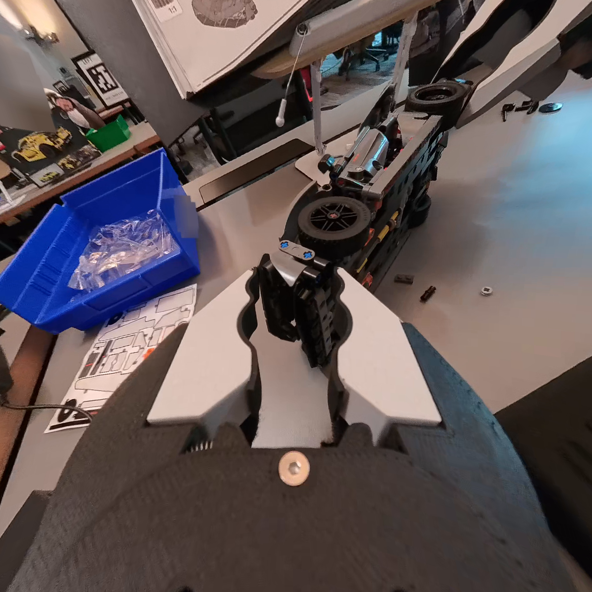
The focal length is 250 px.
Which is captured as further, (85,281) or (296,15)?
(85,281)

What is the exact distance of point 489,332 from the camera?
0.632 feet

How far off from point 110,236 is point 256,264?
1.078 ft

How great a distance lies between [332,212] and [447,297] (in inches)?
5.68

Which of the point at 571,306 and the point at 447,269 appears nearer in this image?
the point at 571,306

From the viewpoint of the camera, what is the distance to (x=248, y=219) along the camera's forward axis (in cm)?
41.2

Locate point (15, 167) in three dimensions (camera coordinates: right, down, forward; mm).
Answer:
(-1507, -689, 1336)

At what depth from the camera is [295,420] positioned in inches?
7.69

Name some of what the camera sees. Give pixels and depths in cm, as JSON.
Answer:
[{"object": "sticker sheet", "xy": [134, 339], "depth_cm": 30.8}, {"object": "blue bin", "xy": [96, 256], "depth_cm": 40.7}, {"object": "black subassembly", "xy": [298, 307], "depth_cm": 13.9}]

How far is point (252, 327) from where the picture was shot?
106mm

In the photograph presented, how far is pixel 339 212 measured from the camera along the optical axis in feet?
0.480

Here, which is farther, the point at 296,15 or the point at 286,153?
the point at 286,153

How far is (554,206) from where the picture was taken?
0.247 meters

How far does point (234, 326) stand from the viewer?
90 millimetres

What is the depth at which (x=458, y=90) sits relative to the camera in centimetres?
19.6

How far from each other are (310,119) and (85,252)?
125.3 centimetres

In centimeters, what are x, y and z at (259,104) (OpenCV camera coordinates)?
(-17.3, -90.0, 116.4)

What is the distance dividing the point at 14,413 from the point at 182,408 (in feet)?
1.191
